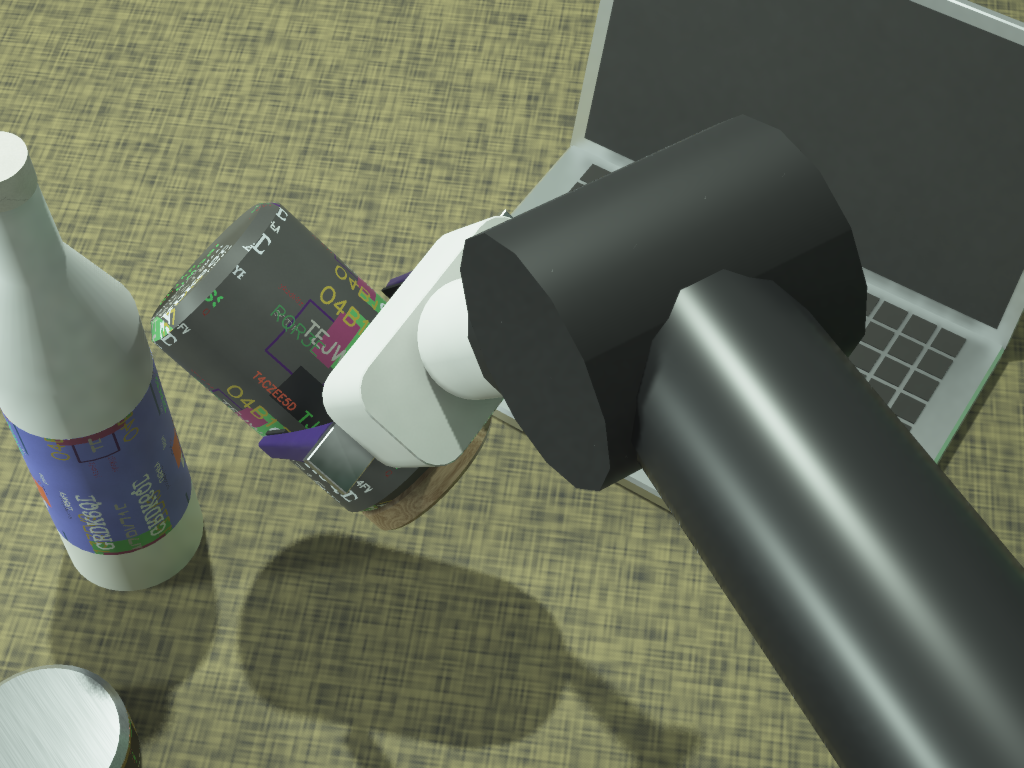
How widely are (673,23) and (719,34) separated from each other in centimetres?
3.1

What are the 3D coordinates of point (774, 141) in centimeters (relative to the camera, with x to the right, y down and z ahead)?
(7.6, -7.0, 46.1)

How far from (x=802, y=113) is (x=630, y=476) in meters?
0.243

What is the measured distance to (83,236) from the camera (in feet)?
3.371

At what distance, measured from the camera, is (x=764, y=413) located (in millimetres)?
406

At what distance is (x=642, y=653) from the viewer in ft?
2.801

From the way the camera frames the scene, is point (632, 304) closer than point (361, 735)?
Yes

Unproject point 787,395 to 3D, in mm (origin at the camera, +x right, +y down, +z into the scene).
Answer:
(70, 3, 408)

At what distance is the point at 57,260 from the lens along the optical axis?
2.294 feet

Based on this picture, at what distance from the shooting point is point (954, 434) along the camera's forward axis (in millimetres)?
925

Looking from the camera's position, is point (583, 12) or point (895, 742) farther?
point (583, 12)

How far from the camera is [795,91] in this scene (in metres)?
0.947

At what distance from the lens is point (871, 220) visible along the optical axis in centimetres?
96.2

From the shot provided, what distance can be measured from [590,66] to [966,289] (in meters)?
0.272

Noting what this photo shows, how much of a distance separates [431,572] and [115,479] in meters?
0.186

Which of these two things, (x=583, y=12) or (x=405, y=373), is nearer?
(x=405, y=373)

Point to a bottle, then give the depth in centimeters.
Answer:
(87, 399), 73.7 centimeters

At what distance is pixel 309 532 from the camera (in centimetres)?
89.9
